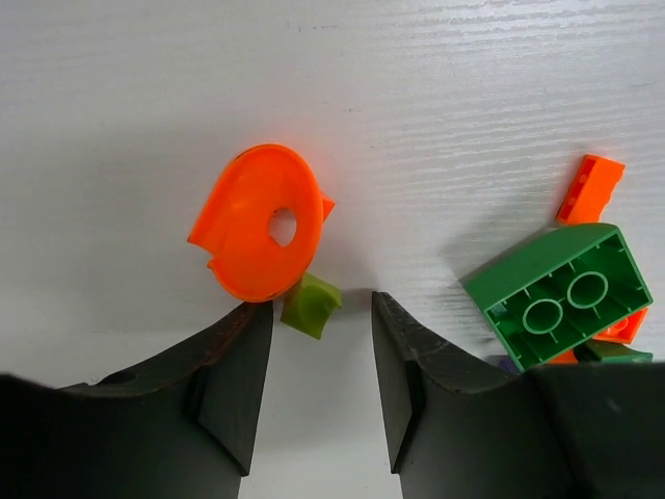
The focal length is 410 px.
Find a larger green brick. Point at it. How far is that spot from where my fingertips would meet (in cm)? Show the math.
Where the fingertips would meet: pixel (319, 299), depth ~ 14.9 cm
Larger green brick: pixel (568, 285), depth ~ 12.9 cm
Forward = object depth - fingertip depth = 12.9 - 14.9 = -2.0 cm
Right of the fingertips ~ 8.1 cm
Down from the fingertips ~ -0.7 cm
Distance = sqrt(forward**2 + right**2 + down**2) = sqrt((-2.0)**2 + 8.1**2 + (-0.7)**2) = 8.4 cm
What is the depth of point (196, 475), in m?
0.074
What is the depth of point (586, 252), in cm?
13.1
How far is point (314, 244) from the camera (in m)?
0.122
